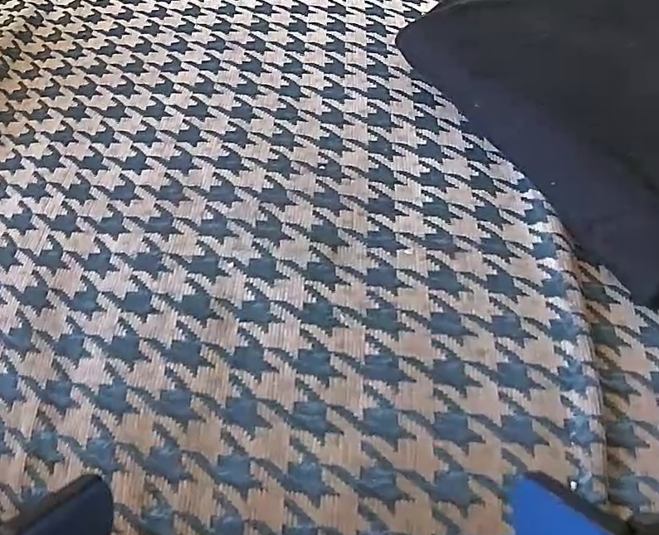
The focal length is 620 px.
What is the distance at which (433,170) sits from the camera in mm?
298

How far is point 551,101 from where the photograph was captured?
11.19 inches

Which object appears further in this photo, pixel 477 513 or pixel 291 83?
pixel 291 83

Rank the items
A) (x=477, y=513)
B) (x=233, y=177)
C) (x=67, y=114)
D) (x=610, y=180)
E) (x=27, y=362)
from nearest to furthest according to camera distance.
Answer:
(x=477, y=513) < (x=27, y=362) < (x=610, y=180) < (x=233, y=177) < (x=67, y=114)

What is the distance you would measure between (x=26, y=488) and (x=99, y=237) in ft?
0.388

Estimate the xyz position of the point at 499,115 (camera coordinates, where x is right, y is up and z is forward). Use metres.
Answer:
(0.082, 0.075, 0.287)

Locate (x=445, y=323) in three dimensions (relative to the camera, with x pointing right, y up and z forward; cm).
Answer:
(4.5, -2.1, 23.8)

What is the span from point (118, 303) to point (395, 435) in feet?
0.401

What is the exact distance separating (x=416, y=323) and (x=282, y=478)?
0.262 feet

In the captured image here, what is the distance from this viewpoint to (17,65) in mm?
364

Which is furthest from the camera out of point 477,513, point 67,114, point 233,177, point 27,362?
point 67,114

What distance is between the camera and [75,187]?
0.289 meters

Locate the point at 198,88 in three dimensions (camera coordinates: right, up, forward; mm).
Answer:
(-74, 104, 340)

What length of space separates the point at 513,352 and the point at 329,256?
0.278 feet

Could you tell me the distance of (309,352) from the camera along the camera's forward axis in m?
0.229

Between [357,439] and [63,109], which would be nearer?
[357,439]

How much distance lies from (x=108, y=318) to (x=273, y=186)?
0.323ft

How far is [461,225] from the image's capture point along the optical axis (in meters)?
0.273

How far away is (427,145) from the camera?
310 millimetres

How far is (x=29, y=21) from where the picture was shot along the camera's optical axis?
394 millimetres

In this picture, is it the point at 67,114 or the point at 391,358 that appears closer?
the point at 391,358

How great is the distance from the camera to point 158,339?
0.230 metres

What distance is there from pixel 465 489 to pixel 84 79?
0.316 m
